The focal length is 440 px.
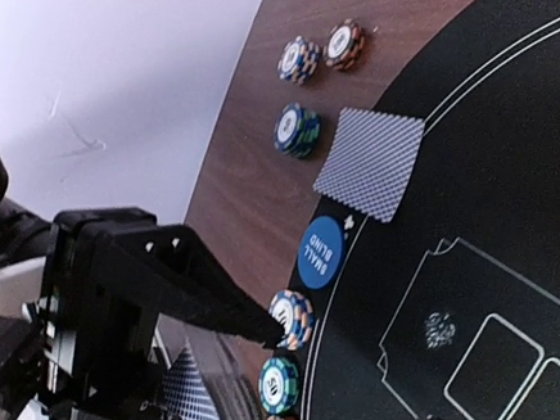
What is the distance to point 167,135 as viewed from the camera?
23.25 inches

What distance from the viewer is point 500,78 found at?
0.630 feet

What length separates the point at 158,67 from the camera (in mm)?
549

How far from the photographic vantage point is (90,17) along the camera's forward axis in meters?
0.495

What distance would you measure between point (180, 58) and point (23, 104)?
8.83 inches

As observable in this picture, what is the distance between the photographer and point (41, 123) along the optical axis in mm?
524

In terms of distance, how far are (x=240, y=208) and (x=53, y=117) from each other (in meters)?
0.312

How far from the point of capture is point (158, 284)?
0.159m

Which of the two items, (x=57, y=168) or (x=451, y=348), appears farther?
(x=57, y=168)

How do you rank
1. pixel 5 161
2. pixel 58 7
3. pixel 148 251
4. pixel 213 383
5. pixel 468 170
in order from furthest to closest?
pixel 5 161
pixel 58 7
pixel 468 170
pixel 148 251
pixel 213 383

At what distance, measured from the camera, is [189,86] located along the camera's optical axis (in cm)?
57.3

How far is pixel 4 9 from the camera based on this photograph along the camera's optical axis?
446mm

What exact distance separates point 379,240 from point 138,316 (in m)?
0.139

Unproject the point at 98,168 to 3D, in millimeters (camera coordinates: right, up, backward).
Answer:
(-255, 57, -576)

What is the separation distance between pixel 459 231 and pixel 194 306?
12.8cm

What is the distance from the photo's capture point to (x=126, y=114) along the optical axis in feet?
1.838

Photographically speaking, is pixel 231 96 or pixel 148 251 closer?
pixel 148 251

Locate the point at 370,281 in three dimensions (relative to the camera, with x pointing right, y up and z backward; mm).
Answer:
(52, -41, -246)

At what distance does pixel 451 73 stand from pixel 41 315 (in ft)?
0.794

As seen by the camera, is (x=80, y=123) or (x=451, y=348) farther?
(x=80, y=123)

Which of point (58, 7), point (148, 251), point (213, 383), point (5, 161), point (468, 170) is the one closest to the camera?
point (213, 383)

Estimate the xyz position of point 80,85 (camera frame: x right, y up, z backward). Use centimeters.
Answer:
(-26.6, 16.5, -52.3)

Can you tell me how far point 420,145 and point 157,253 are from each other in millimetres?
151
